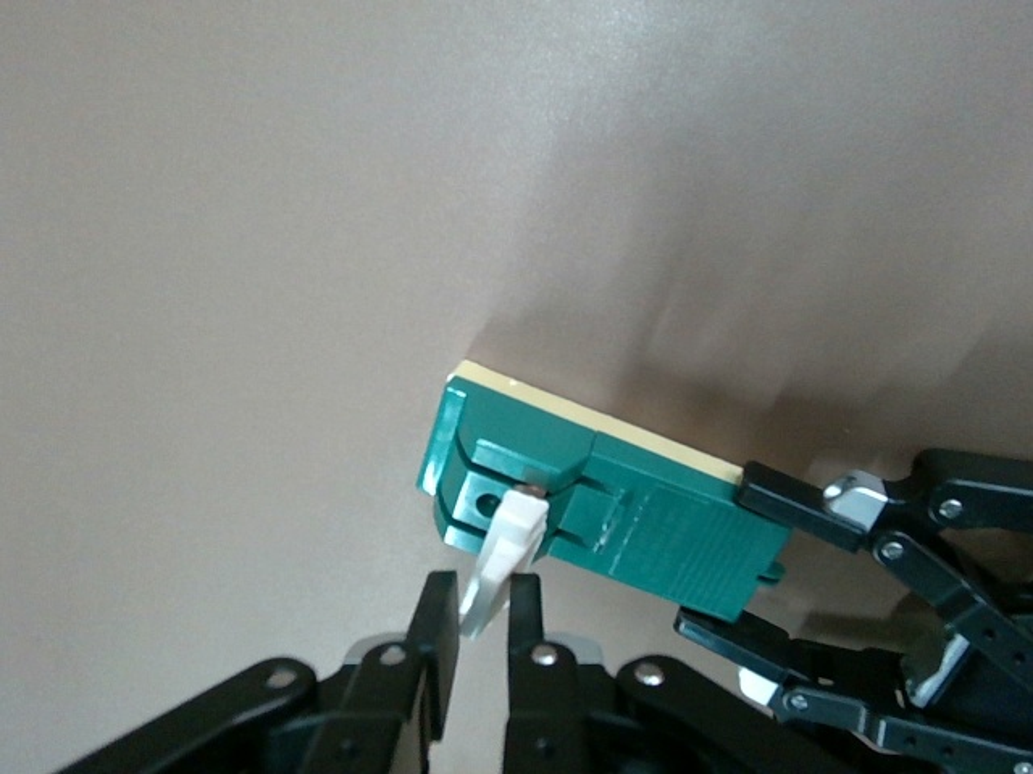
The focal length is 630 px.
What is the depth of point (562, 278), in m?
0.20
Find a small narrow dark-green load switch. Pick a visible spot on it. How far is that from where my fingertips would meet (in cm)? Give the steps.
Where the fingertips would meet: pixel (479, 616), depth ≈ 16.4 cm
Small narrow dark-green load switch: pixel (643, 511), depth ≈ 19.4 cm
Forward = object depth - fingertip depth = 19.4 - 16.4 = 3.0 cm
Right of the fingertips ≈ 4.9 cm
Down from the fingertips ≈ -2.2 cm
Distance = √(forward² + right² + down²) = √(3.0² + 4.9² + (-2.2)²) = 6.2 cm
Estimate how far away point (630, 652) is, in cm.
25.3
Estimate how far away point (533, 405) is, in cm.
20.7
